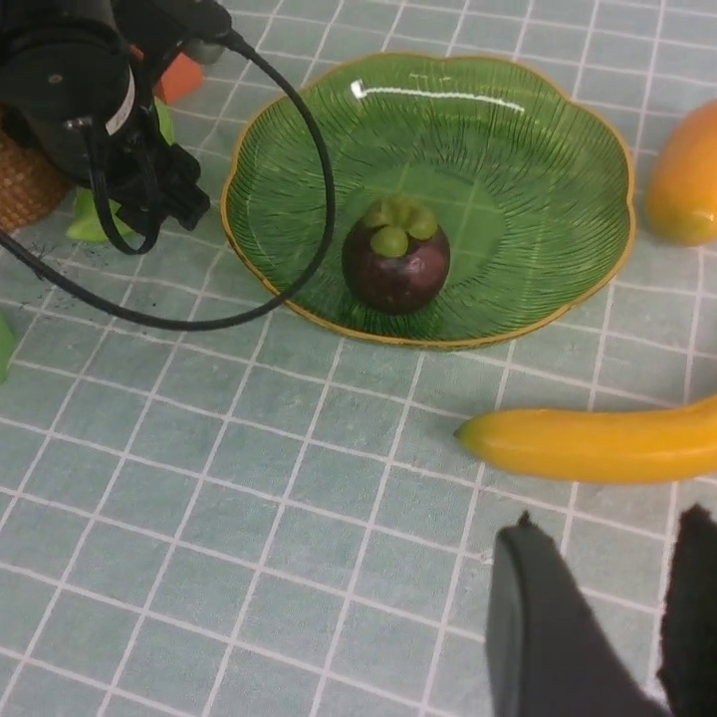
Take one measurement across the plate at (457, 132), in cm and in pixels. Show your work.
Real size ~ 18.7 cm
Edge pixels: (336, 195), (633, 213)
Size in pixels = sqrt((633 - 336)**2 + (213 - 195)**2) = 298 px
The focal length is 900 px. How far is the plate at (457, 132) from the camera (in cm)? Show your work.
Depth = focal length * real size / size in pixels = 900 * 18.7 / 298 = 56.5 cm
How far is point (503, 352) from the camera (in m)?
0.531
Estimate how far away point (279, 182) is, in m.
0.607
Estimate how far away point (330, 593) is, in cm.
45.9
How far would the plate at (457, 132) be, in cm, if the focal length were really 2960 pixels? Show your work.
Depth = focal length * real size / size in pixels = 2960 * 18.7 / 298 = 185.7 cm
